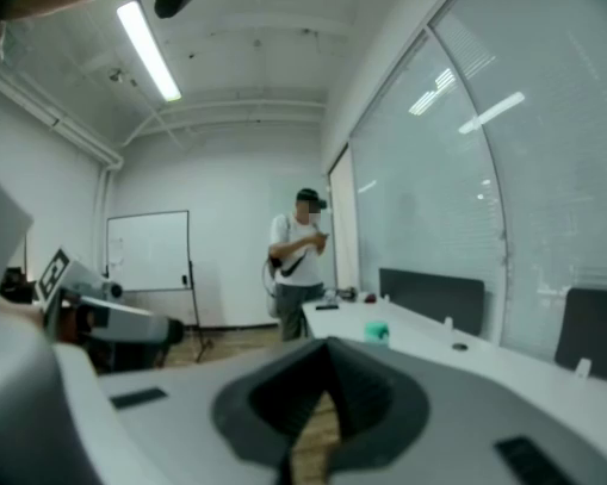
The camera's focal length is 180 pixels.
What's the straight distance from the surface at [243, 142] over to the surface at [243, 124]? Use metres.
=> The distance is about 0.38 metres.
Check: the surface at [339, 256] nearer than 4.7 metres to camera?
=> yes
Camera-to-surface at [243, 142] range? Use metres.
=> Roughly 2.84 metres from the viewpoint.
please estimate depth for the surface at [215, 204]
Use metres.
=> The depth is 2.73 metres.
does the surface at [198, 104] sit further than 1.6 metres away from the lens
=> yes
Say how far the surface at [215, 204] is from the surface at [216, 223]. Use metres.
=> That's roughly 0.31 metres.
